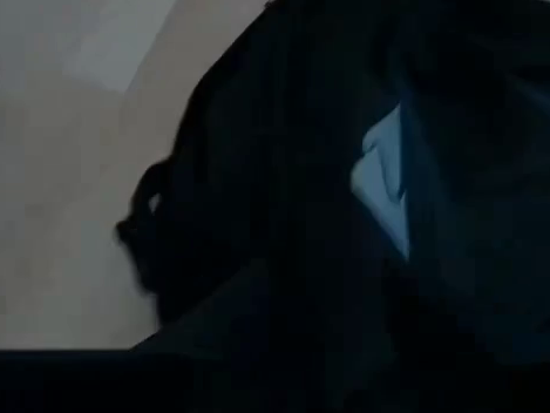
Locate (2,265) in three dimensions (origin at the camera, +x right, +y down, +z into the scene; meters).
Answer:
(-0.156, 0.034, 0.223)

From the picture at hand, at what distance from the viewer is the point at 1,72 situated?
0.25m

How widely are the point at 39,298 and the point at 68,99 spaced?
127 mm

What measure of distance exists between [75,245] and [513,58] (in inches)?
12.97

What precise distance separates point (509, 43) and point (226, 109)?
0.719 feet

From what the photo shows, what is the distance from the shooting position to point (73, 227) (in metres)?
0.23

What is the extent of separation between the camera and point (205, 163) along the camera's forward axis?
24.3 cm

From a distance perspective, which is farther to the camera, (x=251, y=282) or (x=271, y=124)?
(x=271, y=124)

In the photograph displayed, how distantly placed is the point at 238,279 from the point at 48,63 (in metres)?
0.25

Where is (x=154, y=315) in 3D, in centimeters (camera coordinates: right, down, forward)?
(-7.3, 6.6, 23.2)

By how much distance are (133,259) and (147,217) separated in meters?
0.03

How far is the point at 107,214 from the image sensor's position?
241mm

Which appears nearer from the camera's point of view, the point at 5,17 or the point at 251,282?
the point at 251,282

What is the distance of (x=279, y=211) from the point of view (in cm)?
22.8

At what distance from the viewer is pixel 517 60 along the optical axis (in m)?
0.28

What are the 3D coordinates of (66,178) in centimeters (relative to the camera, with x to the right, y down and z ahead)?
(-13.0, -1.7, 24.2)

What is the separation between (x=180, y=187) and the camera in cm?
24.1

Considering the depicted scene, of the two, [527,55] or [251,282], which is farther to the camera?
[527,55]

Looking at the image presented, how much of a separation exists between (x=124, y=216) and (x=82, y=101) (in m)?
0.08

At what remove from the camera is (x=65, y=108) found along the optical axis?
0.25m

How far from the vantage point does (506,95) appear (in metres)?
0.27
